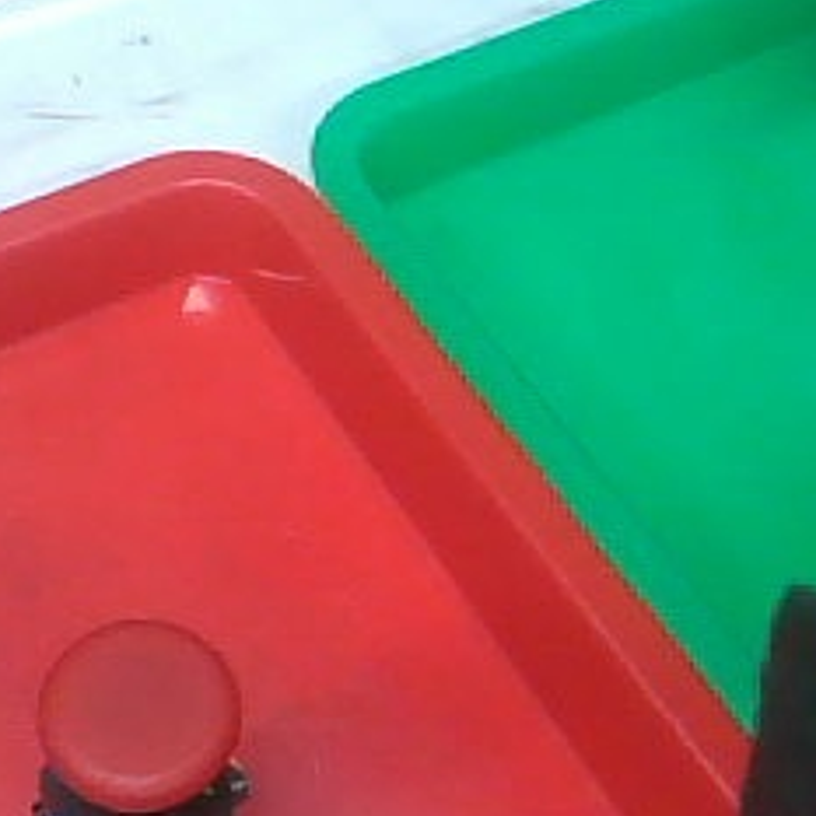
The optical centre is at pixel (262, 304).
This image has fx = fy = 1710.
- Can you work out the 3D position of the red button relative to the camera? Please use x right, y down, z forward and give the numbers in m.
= -0.023, 0.075, 0.321
